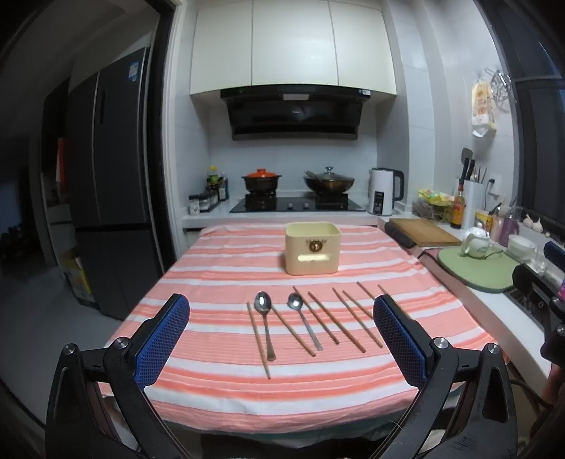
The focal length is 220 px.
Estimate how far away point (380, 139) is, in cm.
140.0
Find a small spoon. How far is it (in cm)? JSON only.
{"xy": [261, 303], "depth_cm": 49.8}
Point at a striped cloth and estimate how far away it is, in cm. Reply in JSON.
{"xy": [212, 385], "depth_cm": 29.0}
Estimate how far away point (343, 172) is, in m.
1.587
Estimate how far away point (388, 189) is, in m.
1.013
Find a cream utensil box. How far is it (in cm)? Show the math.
Pixel: (313, 244)
Endpoints: (285, 248), (339, 248)
Apparent span = 339 - 285 = 54 px
Real span ≈ 16.0 cm
Depth = focal length * real span / apparent span = 220 * 16.0 / 54 = 65.2 cm
